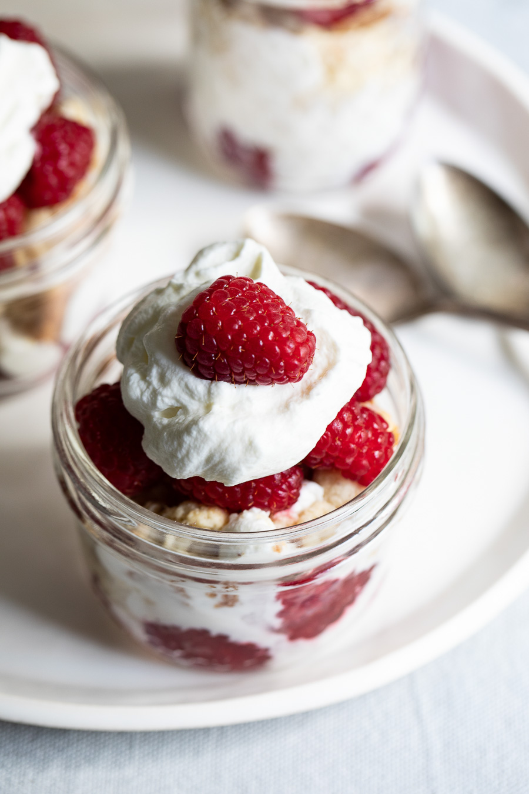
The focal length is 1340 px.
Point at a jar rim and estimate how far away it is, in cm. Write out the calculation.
Position in the image: (178, 530)
Endpoints: (54, 437), (413, 460)
Size in pixels = √((413 − 54)² + (460 − 437)²) = 360 px
Physical size ≈ 7.6 cm
Distance = focal length × physical size ÷ size in pixels = 1340 × 7.6 ÷ 360 = 28.3 cm
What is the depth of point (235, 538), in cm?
26.8
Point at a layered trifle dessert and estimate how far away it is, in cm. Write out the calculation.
Position in the image: (237, 459)
Endpoints: (227, 669), (247, 240)
Size in pixels = √((247 − 227)² + (669 − 240)²) = 429 px
Physical size ≈ 8.9 cm
Distance = focal length × physical size ÷ size in pixels = 1340 × 8.9 ÷ 429 = 27.8 cm
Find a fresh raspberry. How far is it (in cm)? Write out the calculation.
Position in the image: (243, 334)
Endpoints: (181, 319), (313, 353)
Size in pixels = √((313 − 181)² + (353 − 319)²) = 136 px
Physical size ≈ 2.7 cm
Distance = focal length × physical size ÷ size in pixels = 1340 × 2.7 ÷ 136 = 26.6 cm
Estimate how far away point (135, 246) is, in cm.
40.1
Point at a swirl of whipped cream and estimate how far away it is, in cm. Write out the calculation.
Position in the image: (228, 409)
Endpoints: (124, 401), (369, 347)
Size in pixels = √((369 − 124)² + (401 − 347)²) = 251 px
Physical size ≈ 5.1 cm
Distance = focal length × physical size ÷ size in pixels = 1340 × 5.1 ÷ 251 = 27.2 cm
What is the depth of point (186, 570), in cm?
27.4
